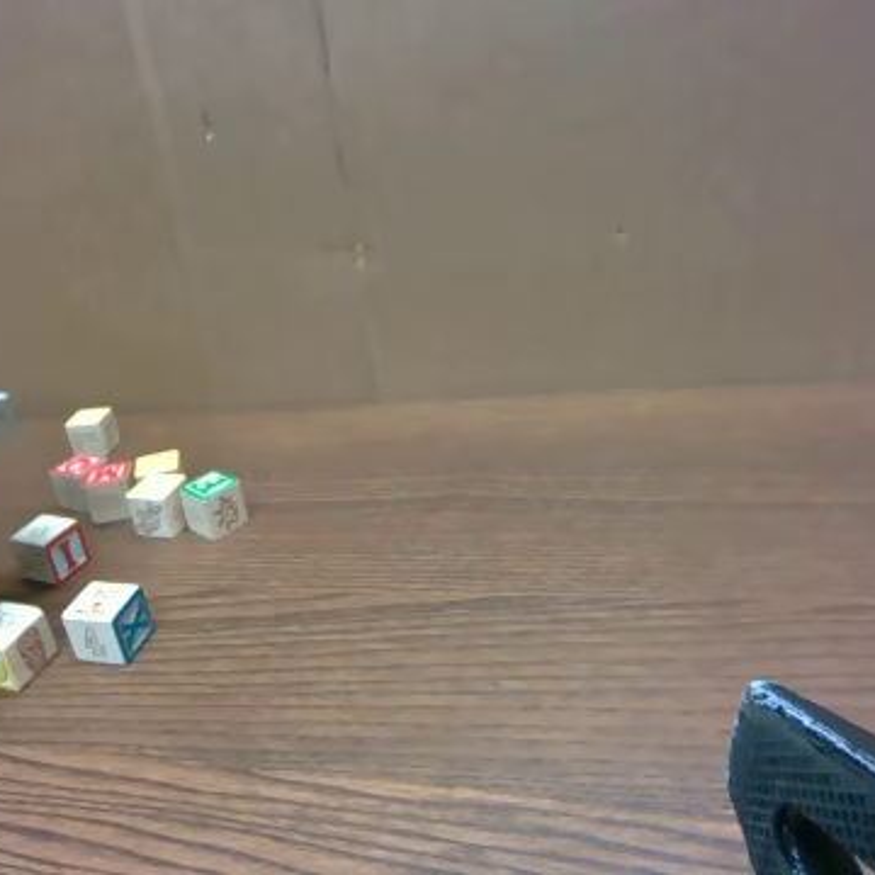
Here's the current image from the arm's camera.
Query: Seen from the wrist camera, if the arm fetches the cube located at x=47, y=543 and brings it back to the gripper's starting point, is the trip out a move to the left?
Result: Yes
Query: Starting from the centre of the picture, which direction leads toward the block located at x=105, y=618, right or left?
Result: Left
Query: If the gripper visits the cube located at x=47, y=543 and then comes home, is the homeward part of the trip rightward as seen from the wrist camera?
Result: Yes
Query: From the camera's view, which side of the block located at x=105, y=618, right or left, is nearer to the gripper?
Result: Right
